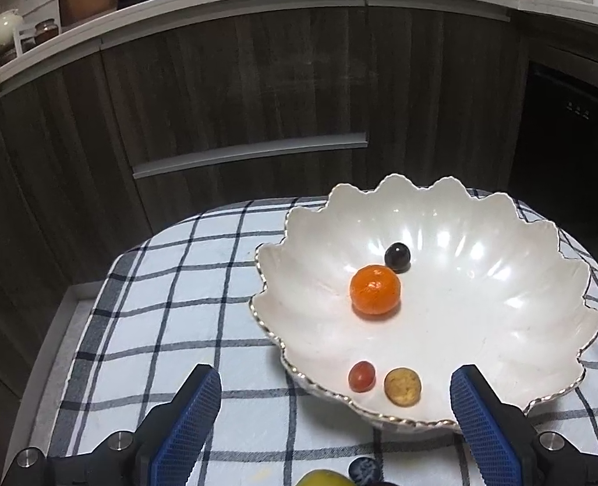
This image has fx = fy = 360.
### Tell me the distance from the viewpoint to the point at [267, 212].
Roughly 460 mm.

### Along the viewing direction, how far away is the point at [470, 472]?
Roughly 183 mm.

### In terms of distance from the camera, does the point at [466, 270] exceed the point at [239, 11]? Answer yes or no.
No.

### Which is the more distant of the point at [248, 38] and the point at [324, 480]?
The point at [248, 38].

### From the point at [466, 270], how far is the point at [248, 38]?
Roughly 630 mm.

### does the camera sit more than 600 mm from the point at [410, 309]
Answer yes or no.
No.

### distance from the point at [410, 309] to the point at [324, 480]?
Roughly 178 mm.

